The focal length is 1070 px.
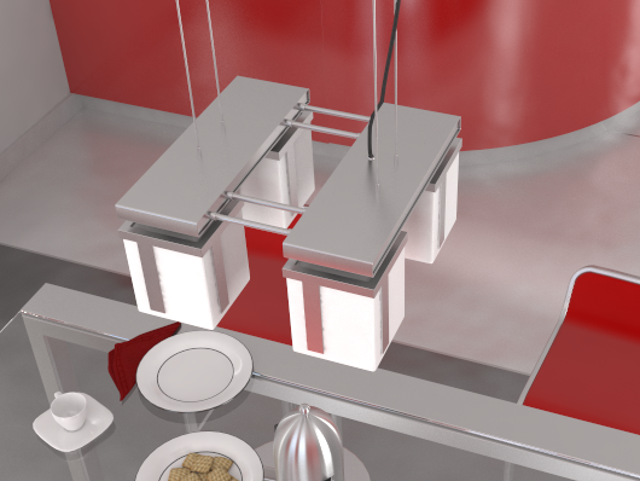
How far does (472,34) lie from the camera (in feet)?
12.7

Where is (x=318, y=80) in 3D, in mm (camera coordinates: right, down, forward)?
(-5, -609, 4123)

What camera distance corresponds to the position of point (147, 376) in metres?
1.99

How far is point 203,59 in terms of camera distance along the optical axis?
169 inches

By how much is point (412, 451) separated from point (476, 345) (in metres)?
1.67

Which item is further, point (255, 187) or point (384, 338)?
point (255, 187)

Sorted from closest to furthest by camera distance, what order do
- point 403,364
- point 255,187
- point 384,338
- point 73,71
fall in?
point 384,338, point 255,187, point 403,364, point 73,71

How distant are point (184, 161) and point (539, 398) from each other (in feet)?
4.15

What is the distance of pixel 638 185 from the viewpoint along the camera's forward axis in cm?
411

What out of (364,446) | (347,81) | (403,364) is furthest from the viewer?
(347,81)

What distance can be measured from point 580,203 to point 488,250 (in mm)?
464

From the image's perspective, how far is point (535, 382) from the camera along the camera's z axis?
2.29 meters

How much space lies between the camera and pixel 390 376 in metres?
1.97

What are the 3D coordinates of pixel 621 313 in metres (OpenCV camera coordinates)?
(0.68, 0.17, 2.39)

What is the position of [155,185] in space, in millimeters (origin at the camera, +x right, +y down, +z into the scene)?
(-183, -61, 1207)

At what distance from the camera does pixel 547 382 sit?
2292 millimetres

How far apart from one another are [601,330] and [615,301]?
73 millimetres

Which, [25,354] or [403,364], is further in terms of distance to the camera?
[403,364]

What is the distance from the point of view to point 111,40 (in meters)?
4.42

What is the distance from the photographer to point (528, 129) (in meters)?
4.18

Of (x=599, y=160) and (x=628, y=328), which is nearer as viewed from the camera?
(x=628, y=328)

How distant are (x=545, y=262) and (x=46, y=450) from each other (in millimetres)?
2304

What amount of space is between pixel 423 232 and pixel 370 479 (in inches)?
25.2
